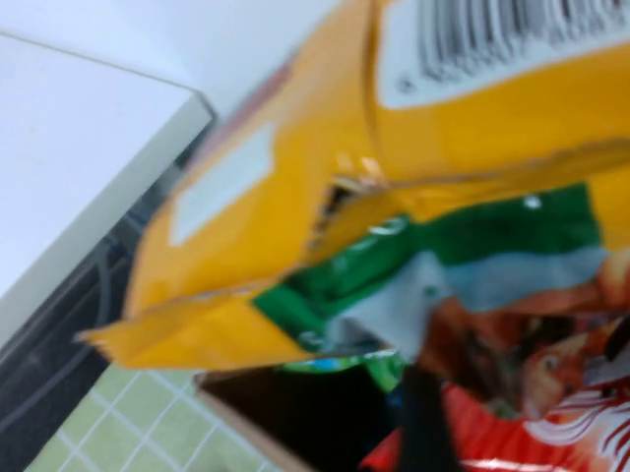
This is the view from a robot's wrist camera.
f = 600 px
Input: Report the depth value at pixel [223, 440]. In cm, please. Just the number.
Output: 43.3
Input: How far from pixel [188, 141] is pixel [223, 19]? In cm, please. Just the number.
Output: 17.9
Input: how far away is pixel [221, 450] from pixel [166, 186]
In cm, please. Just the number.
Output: 34.6
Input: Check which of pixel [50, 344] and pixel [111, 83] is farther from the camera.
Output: pixel [50, 344]
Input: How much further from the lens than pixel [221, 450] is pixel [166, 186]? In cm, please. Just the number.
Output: 25.1
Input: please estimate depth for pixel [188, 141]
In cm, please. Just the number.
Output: 62.7
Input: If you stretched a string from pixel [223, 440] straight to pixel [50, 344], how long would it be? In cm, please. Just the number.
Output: 127.3
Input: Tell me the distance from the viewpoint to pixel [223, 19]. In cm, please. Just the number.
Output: 47.3
